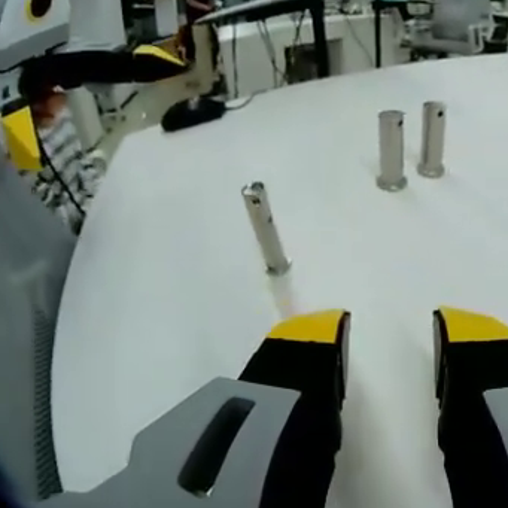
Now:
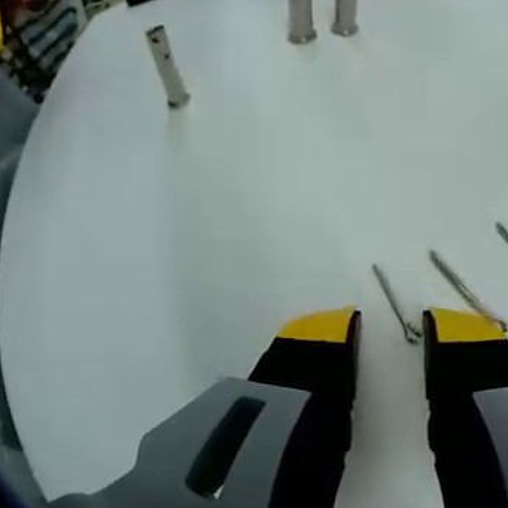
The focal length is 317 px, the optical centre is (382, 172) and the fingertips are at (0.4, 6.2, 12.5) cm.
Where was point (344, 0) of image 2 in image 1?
[433, 141]
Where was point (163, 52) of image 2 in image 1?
[264, 215]
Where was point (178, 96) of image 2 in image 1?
[278, 262]
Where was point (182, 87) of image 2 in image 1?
[282, 253]
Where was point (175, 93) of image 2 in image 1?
[275, 259]
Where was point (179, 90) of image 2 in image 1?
[279, 256]
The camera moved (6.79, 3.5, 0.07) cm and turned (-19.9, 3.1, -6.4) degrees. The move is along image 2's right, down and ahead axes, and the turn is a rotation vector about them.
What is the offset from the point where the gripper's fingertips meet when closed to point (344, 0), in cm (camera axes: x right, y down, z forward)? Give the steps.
Match in image 1: (433, 141)
Lens distortion: large, but it mostly cancels out here
Without the rotation = (433, 141) rotated by (19.9, -3.1, 6.4) degrees = (430, 28)
Parallax in x = 430 - 344 = 86 px
Pixels from centre = 430 - 382 = 48 px
Depth = (focal length * move right - pixels from centre * move ahead) / parallax = (317 * 6.79 - 48 * 0.07) / 86 = (2152.43 - 3.36) / 86 = 2149.07 / 86 = 25.0 cm
Right of the camera ≈ -3.3 cm
Down from the camera ≈ -15.2 cm
From the fingertips = (right, down, depth) - fingertips = (-3.3, -15.2, 25.0) - (0.4, 6.2, 12.5) = (-3.7, -21.4, 12.5) cm
If I closed now, would that point be between the fingertips? no
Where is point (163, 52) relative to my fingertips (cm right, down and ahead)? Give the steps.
Match in image 1: (264, 215)
Lens distortion: too large to triangulate
Estimated depth ≈ 15.7 cm
Right of the camera ≈ -14.1 cm
Down from the camera ≈ -7.7 cm
From the fingertips = (right, down, depth) - fingertips = (-14.1, -7.7, 15.7) - (0.4, 6.2, 12.5) = (-14.5, -13.9, 3.2) cm
If I closed now, would that point be between the fingertips? no
